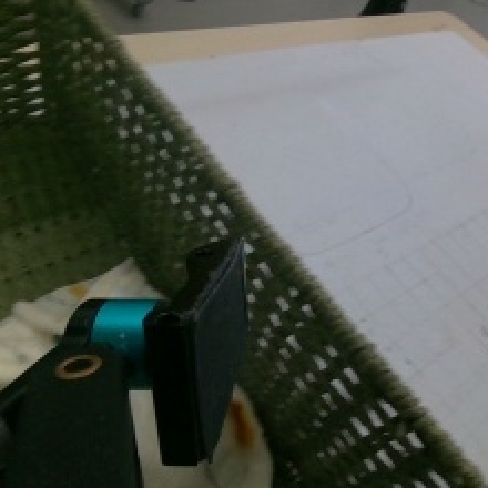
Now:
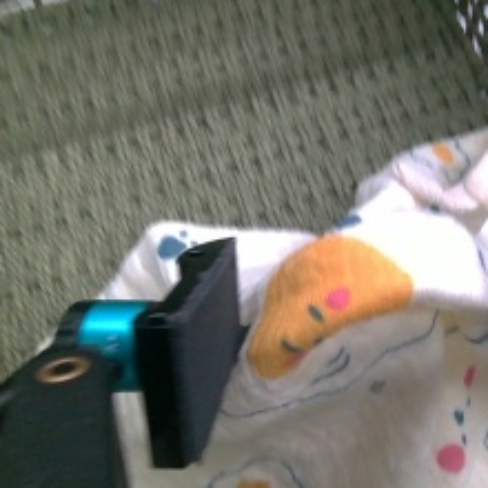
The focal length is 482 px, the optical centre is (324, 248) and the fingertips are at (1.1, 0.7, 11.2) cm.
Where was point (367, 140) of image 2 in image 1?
[12, 289]
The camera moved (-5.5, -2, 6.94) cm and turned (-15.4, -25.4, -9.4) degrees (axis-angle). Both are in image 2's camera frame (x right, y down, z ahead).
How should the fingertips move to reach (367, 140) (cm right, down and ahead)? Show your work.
Same point in image 1: (12, 289)
Lens distortion: small
Without the rotation = (12, 289) rotated by (15.4, 25.4, 9.4) degrees = (265, 132)
Disparity in x = 265 - 367 = -102 px
Pixels from centre = 265 - 324 = -59 px
Depth = (focal length * move right - pixels from centre * move ahead) / disparity = (482 * (-5.5) - (-59) * 6.94) / (-102) = (-2651 - (-409.46)) / (-102) = -2241.54 / (-102) = 22.0 cm
Right of the camera = (x - centre x) * depth / focal length = (367 - 324) * 22.0 / 482 = 2.0 cm
Down from the camera = (y - centre y) * depth / focal length = (140 - 248) * 22.0 / 482 = -4.9 cm
From the fingertips = (right, down, depth) - fingertips = (2.0, -4.9, 22.0) - (1.1, 0.7, 11.2) = (0.9, -5.6, 10.8) cm
Would closing now pinch that exact spot? no
